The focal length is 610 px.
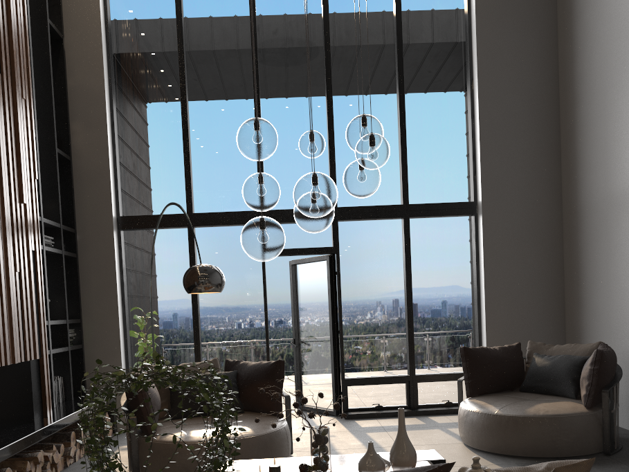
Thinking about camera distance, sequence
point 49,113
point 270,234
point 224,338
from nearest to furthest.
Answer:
point 270,234
point 49,113
point 224,338

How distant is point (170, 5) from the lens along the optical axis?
7.65 m

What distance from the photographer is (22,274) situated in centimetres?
507

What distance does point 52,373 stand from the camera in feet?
19.2

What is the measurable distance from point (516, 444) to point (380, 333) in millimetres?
2650

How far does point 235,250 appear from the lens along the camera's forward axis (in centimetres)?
734

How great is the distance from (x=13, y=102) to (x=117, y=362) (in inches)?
119

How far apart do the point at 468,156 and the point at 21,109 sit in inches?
193

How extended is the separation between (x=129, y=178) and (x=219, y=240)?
129 centimetres

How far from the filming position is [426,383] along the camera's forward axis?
23.7 ft

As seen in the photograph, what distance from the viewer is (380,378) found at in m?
7.14

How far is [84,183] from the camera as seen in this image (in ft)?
23.3

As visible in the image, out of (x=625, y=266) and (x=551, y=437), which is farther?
(x=625, y=266)

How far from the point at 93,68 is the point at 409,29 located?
3723 mm

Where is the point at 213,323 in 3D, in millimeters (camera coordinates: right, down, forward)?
(-1220, 1051, 7229)

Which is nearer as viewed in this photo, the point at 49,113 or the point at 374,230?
the point at 49,113

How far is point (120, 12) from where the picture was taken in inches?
300

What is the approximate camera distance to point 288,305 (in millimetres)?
24458

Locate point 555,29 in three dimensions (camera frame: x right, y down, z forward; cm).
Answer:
(280, -235, 754)

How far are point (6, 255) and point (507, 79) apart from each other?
571 cm

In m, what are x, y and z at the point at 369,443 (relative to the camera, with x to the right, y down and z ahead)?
(0.31, 1.15, 3.24)

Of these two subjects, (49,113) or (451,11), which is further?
(451,11)

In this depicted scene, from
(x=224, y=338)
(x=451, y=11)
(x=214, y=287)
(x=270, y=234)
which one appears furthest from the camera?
(x=451, y=11)
